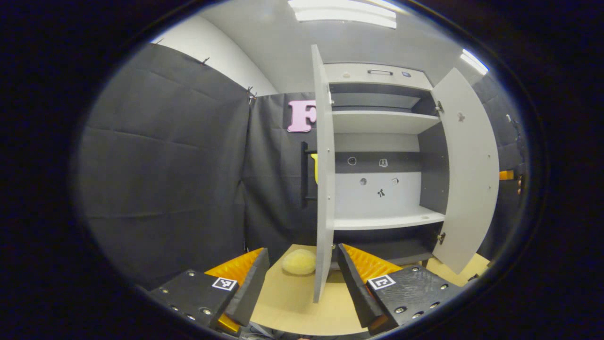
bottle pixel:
No bottle visible
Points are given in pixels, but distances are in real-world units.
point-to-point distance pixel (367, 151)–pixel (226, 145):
91 centimetres
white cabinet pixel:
(382, 123)
